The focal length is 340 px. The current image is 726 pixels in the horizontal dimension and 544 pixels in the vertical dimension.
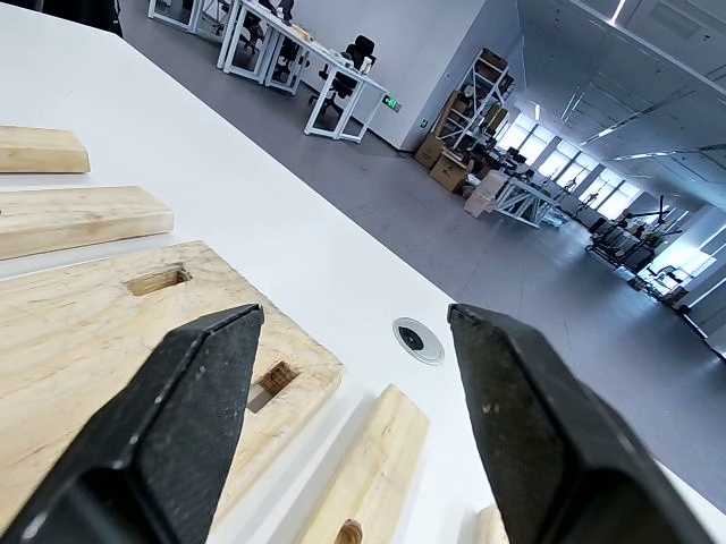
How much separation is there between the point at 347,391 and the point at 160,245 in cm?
17.2

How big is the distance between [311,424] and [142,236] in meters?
0.181

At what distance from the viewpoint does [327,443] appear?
199mm

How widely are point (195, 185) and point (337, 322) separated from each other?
19.7 cm

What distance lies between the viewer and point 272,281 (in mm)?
287

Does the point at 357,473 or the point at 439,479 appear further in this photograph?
the point at 439,479

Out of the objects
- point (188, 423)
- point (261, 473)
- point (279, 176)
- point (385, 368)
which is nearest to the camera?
point (188, 423)

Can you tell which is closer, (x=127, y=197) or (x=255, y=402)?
(x=255, y=402)

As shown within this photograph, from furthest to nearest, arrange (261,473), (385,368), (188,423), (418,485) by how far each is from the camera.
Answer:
(385,368) > (418,485) > (261,473) > (188,423)

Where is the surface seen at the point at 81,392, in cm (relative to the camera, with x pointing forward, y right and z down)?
(13.3, -10.7, 3.8)

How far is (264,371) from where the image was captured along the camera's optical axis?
18.1 cm

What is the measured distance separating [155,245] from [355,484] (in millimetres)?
210

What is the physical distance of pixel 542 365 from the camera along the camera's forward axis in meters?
0.063

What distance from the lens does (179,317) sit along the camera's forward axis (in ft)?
0.593

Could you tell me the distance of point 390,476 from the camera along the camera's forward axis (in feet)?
0.577

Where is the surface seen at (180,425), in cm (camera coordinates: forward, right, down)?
(6.0, -3.1, 2.3)

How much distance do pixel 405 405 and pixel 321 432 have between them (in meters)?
0.055

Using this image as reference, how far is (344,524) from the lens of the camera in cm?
15.1

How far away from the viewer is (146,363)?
65 millimetres

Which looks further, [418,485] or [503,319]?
[418,485]

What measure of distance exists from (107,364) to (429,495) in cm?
18.5

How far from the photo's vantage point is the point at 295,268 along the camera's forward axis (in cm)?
31.8

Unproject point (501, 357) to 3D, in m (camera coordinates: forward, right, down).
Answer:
(0.070, 0.029, 0.013)
